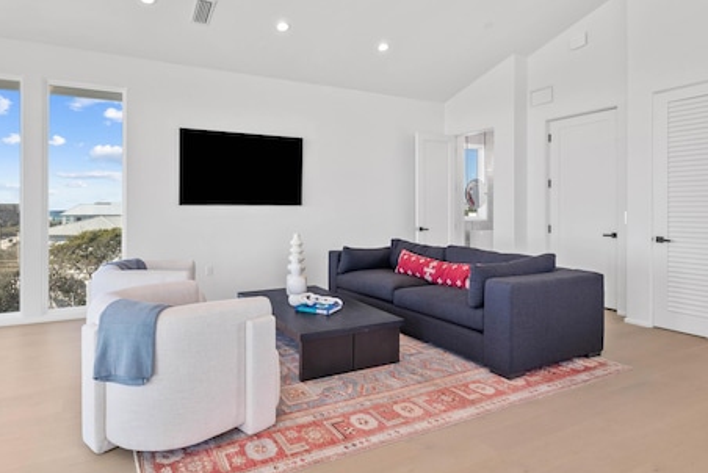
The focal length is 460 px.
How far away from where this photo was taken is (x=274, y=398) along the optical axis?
238 cm

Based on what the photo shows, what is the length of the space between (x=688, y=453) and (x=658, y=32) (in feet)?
12.3

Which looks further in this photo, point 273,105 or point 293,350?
point 273,105

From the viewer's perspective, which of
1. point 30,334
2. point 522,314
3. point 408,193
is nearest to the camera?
point 522,314

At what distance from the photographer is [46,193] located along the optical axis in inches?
170

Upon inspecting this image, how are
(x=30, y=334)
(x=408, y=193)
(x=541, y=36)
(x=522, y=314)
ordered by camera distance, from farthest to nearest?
(x=408, y=193) → (x=541, y=36) → (x=30, y=334) → (x=522, y=314)

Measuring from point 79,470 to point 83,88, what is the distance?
3.87 m

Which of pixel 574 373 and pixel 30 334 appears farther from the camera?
pixel 30 334

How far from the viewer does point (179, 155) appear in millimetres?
4901

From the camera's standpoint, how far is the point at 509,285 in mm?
3141

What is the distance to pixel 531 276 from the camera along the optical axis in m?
3.45

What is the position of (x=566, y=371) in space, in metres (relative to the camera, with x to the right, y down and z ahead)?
(1.45, 0.92, 3.38)

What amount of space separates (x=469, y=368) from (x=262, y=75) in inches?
156

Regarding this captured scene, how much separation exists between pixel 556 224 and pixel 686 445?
3501 millimetres

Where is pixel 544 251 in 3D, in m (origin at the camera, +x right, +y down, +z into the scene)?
(2.25, 0.16, 5.74)

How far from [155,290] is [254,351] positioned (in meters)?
0.80

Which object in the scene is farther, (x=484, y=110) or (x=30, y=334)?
(x=484, y=110)

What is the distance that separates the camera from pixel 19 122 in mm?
4188

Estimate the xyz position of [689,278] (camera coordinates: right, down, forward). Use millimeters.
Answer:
(2934, 347, 4341)

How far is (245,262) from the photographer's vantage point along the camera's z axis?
542 cm

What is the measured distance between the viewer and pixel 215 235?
5207 mm

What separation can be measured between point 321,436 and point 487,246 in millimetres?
5078

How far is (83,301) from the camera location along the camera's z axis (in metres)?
4.65
